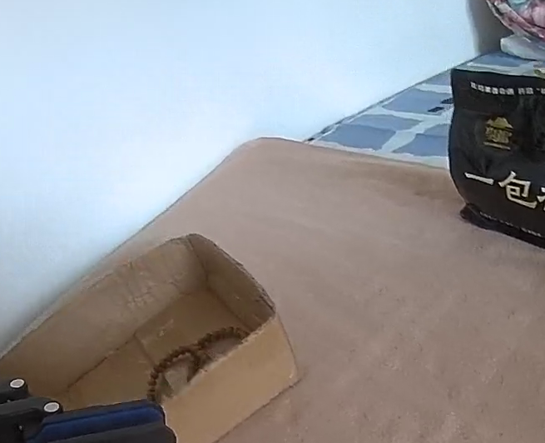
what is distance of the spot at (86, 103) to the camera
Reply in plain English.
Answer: I'd estimate 56.0 cm.
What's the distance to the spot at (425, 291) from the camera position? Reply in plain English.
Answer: Approximately 39.2 cm.
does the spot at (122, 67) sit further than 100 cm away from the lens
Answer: No
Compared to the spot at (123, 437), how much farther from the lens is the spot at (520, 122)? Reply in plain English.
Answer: Roughly 20.4 cm.
